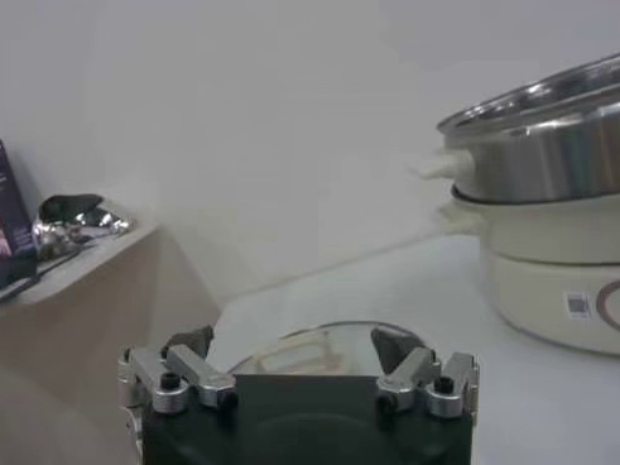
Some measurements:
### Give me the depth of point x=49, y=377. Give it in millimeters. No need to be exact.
Looks like 931 millimeters.

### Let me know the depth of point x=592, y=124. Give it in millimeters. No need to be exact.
Maybe 296 millimeters.

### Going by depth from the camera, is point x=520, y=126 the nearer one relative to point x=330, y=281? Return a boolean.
true

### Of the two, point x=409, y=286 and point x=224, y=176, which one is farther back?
Point x=224, y=176.

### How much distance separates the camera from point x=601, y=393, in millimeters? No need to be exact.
Estimated at 344 millimeters.

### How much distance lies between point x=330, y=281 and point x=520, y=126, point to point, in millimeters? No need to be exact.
Roughly 476 millimeters in a straight line.

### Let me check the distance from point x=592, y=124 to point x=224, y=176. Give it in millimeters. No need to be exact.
Around 607 millimeters, point to point.

